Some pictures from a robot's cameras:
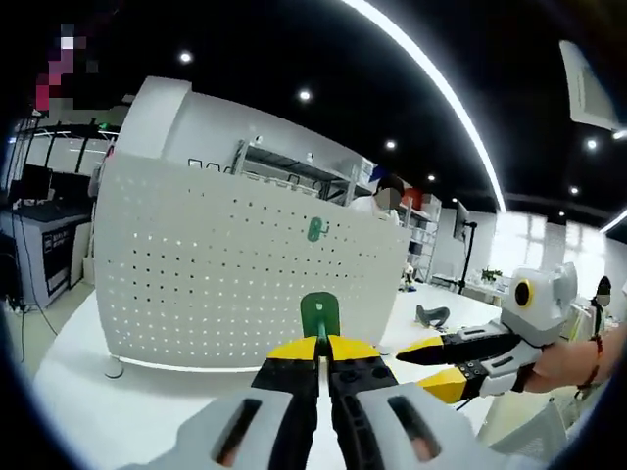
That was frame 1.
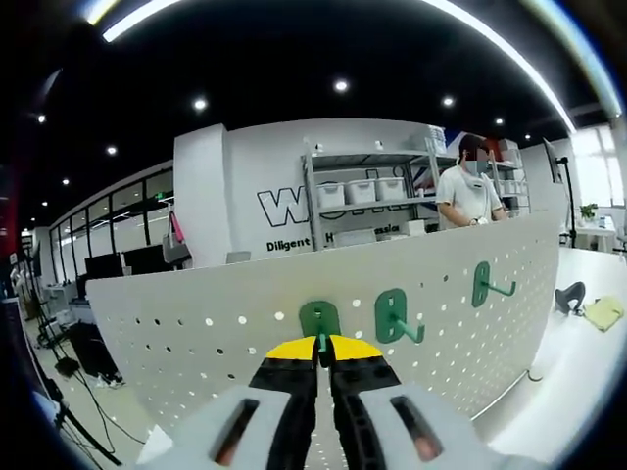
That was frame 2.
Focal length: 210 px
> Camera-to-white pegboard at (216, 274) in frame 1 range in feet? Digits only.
1.0
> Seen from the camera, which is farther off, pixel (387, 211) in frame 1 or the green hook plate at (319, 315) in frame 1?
pixel (387, 211) in frame 1
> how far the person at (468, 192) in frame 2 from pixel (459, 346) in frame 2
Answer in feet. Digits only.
4.5
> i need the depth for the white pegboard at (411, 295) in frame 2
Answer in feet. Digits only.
0.5
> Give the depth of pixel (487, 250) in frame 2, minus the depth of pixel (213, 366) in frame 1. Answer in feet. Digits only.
-0.5
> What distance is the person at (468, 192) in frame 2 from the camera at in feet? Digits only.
3.7
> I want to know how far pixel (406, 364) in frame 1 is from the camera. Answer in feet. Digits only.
1.5
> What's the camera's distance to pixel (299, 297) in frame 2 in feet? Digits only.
0.4
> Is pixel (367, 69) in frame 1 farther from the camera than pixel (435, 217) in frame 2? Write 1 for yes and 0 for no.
0
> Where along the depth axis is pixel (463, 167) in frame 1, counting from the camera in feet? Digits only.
11.0
